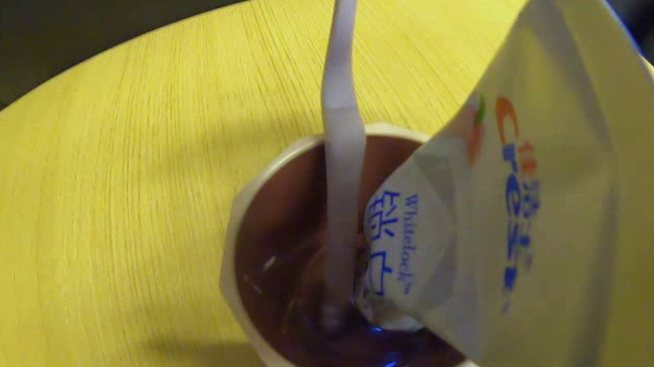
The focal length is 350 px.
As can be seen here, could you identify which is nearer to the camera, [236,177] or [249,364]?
[249,364]

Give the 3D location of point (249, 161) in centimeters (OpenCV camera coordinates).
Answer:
(-5.0, -1.6, 22.1)

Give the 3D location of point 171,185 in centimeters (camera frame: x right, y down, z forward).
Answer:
(-10.5, 0.0, 21.9)

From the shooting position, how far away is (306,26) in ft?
0.951

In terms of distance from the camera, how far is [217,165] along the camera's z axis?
223 mm

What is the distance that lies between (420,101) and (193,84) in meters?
0.181

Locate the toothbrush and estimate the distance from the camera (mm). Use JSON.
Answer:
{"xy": [345, 86], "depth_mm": 95}

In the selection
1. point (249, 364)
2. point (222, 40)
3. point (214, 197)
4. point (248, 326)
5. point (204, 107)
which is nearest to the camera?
point (248, 326)

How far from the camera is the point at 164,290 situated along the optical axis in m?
0.183

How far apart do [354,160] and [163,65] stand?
273 millimetres

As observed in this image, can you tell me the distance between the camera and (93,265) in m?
0.194

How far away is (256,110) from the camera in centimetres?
24.3

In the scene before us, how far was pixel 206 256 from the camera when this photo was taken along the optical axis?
193mm

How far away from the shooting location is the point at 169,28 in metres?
0.312

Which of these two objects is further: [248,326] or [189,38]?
[189,38]

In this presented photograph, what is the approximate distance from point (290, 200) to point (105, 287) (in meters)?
0.173

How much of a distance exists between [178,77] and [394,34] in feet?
0.625

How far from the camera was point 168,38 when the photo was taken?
30.4 centimetres
